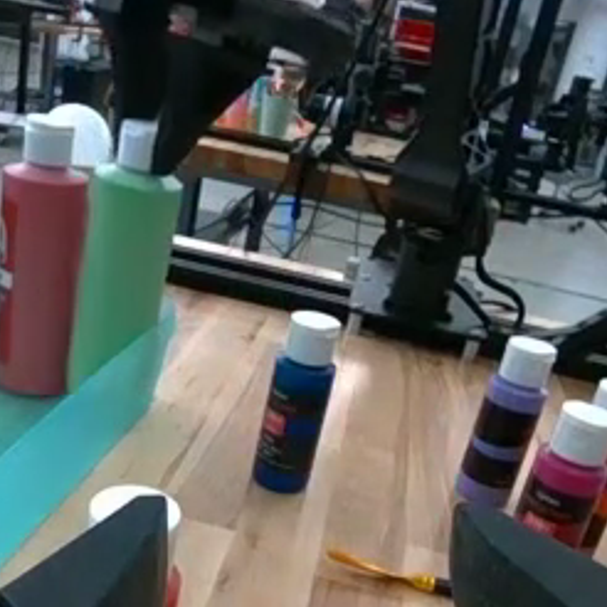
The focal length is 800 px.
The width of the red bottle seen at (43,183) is 46mm.
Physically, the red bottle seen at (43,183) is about 165mm in length.
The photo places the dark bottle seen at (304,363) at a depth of 430mm.
